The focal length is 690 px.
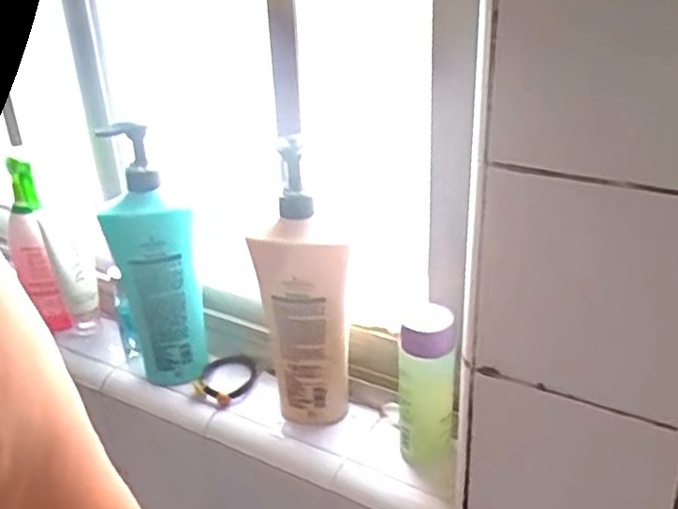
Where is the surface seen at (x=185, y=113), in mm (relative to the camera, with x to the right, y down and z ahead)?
(-155, -143, 703)

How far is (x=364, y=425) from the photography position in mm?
697

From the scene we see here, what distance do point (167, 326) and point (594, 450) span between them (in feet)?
1.422

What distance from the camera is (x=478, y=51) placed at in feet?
1.366

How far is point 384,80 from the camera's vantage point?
654 mm

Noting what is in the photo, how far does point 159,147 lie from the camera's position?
2.425 ft

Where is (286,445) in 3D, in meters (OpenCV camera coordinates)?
(-0.050, 0.183, 0.662)

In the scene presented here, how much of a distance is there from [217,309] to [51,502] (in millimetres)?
469

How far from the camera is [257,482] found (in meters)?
0.679

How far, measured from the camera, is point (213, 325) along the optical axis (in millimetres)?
772

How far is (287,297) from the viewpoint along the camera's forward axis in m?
0.618

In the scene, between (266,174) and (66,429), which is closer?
(66,429)

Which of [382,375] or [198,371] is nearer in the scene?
[382,375]

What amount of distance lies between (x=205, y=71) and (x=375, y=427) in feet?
1.273

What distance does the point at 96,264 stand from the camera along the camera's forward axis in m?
0.846

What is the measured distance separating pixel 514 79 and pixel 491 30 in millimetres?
104

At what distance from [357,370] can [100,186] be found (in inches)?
14.84

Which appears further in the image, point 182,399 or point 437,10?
point 182,399

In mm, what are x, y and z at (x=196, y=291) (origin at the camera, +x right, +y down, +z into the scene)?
(-150, 39, 730)

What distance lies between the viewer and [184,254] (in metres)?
0.688

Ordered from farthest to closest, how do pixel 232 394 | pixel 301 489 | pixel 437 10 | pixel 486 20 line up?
1. pixel 232 394
2. pixel 301 489
3. pixel 437 10
4. pixel 486 20

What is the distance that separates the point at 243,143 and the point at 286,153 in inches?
4.05

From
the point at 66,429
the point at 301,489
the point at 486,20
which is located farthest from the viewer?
the point at 301,489
